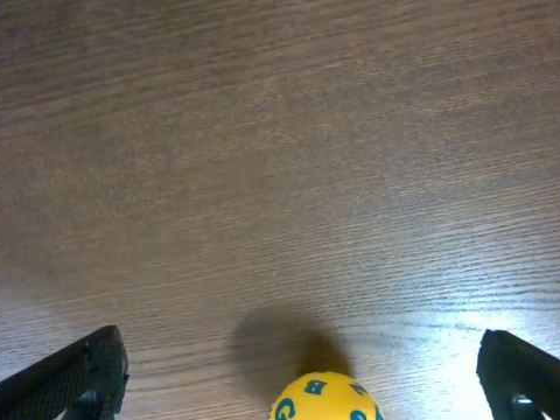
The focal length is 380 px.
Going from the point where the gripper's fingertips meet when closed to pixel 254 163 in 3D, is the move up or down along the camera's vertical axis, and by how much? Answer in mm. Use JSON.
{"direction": "up", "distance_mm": 60}

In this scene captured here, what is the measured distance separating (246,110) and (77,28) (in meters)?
0.098

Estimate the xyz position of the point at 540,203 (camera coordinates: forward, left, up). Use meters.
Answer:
(0.208, -0.151, 0.004)

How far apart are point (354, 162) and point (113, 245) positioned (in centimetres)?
14.8

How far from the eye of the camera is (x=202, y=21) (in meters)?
0.202

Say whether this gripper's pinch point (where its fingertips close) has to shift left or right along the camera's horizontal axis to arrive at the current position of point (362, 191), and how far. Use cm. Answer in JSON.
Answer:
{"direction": "right", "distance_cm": 4.0}

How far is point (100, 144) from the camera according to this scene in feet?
0.714

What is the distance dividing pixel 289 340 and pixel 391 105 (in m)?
0.151

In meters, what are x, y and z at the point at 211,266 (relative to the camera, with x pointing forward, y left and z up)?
(0.227, 0.040, -0.033)

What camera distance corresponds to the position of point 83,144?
21.8 centimetres

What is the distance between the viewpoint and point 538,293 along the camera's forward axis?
0.218m

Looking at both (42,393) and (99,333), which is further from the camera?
(99,333)

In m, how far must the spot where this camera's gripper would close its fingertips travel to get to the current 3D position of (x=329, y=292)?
0.134

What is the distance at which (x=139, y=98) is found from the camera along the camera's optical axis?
0.211 meters

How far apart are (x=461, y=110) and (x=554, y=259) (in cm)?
10.7

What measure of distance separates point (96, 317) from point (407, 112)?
0.723 ft

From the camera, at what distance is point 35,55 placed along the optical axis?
8.28 inches

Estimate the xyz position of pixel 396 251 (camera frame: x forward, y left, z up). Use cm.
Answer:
(21.8, -6.9, -2.4)

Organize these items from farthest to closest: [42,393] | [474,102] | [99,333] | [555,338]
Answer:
[555,338] > [474,102] > [99,333] > [42,393]

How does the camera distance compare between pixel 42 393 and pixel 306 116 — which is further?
pixel 306 116

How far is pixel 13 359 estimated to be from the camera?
9.71 inches

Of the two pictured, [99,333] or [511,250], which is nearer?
[99,333]

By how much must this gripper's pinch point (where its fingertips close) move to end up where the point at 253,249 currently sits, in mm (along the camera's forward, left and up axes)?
(129, 21, 12)

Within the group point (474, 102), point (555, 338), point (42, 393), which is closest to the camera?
point (42, 393)

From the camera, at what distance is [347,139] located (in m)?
0.208

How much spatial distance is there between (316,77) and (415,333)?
0.163m

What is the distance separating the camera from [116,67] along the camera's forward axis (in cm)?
20.9
